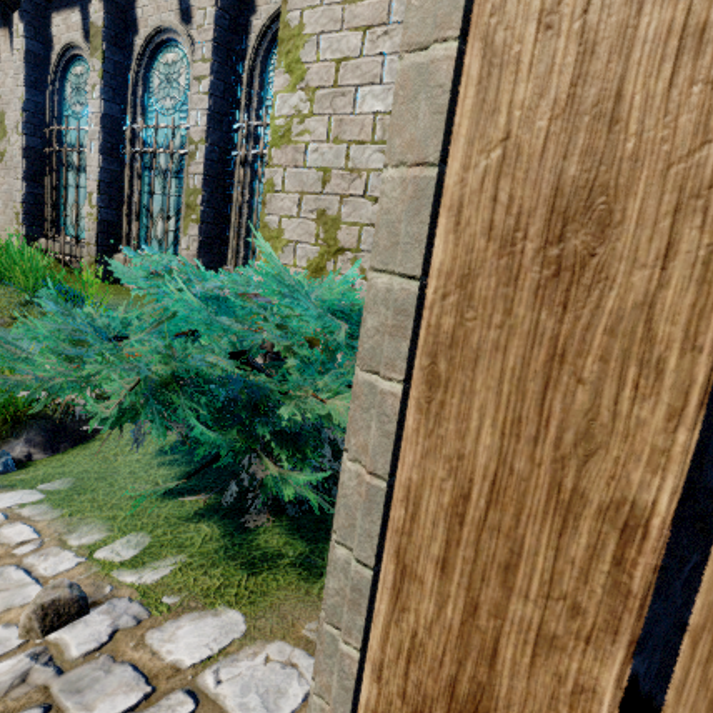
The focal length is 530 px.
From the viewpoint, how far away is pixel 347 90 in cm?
389

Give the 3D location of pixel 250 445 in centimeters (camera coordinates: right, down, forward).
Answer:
(-51, 43, 252)

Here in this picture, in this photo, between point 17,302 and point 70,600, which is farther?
point 17,302

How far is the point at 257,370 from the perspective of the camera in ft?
9.64

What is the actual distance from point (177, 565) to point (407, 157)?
2.05 metres

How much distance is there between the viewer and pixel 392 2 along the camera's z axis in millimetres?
3637

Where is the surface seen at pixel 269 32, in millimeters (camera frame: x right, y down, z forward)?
(-1320, -4857, 8024)

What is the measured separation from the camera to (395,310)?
0.93m

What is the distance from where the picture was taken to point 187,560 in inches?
91.5

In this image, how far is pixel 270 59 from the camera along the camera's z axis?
8165 mm

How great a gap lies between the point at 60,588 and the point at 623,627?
6.55 ft

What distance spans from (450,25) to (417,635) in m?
0.95

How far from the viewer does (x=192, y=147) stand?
8557 millimetres

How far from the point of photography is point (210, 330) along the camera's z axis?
2.87m

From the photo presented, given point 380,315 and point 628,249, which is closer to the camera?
point 628,249

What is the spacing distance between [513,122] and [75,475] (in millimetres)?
3536

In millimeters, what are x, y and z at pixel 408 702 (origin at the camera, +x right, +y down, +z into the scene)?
(84, 556, 853)

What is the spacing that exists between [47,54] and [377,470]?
14.2m

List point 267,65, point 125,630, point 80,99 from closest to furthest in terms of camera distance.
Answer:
point 125,630, point 267,65, point 80,99

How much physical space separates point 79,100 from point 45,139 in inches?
56.5

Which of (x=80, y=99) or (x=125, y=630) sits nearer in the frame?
(x=125, y=630)

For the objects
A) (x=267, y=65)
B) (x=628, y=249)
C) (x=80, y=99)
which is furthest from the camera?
(x=80, y=99)

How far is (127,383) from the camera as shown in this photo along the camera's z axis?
2256mm
